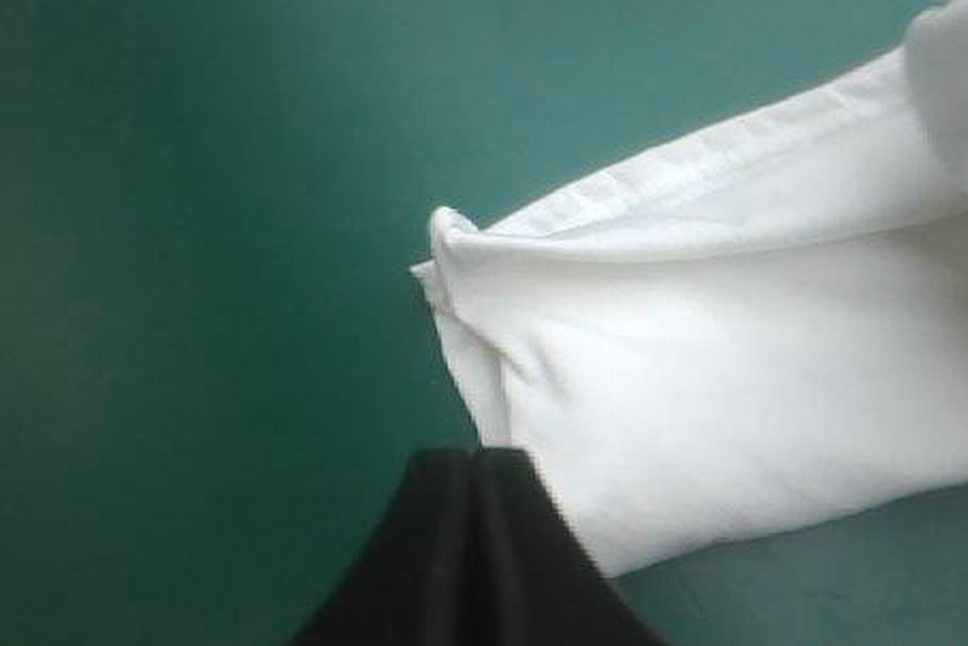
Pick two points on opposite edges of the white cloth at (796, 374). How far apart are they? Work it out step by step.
True size ~ 14.6 cm
Edge pixels: (710, 127), (844, 511)
Size in pixels = sqrt((844 - 710)**2 + (511 - 127)**2) = 407 px
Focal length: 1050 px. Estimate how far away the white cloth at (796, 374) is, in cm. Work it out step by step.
Depth = focal length * true size / size in pixels = 1050 * 14.6 / 407 = 37.7 cm
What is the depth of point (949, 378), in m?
0.37
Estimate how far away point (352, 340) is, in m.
0.40
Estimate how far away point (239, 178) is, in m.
0.43
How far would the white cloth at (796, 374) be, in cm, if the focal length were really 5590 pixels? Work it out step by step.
Depth = focal length * true size / size in pixels = 5590 * 14.6 / 407 = 200.5 cm
